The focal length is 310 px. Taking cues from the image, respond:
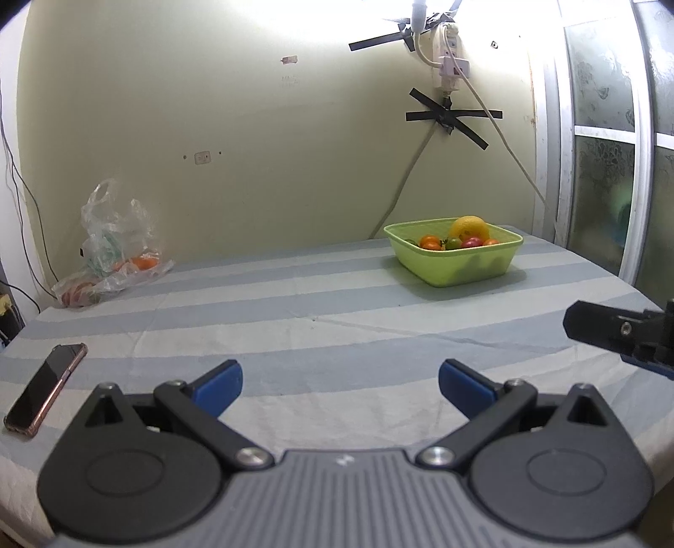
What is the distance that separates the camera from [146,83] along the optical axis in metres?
0.461

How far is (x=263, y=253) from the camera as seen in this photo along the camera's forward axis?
62.5 centimetres

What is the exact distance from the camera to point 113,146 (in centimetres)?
50.3

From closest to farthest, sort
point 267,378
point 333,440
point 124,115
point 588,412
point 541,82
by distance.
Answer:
point 588,412 → point 333,440 → point 267,378 → point 124,115 → point 541,82

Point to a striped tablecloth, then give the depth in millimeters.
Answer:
(337, 312), 374 millimeters

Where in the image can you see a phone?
(46, 388)

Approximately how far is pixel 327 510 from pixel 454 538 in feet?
0.075

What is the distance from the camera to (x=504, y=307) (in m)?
0.342

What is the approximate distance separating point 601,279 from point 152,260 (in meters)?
0.826

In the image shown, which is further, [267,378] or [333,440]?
[267,378]

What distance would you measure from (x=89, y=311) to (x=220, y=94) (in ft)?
1.599

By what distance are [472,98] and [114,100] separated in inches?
31.40

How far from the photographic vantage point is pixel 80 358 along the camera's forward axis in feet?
0.989

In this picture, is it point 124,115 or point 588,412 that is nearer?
point 588,412

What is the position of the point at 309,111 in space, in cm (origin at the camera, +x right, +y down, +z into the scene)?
(-6.8, -34.7, 54.9)

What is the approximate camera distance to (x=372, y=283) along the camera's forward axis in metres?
0.439

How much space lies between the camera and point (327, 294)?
0.422 meters

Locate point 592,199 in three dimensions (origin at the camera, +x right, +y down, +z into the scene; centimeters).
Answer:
(57.1, -20.3, 53.1)

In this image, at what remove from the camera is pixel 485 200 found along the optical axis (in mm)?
668
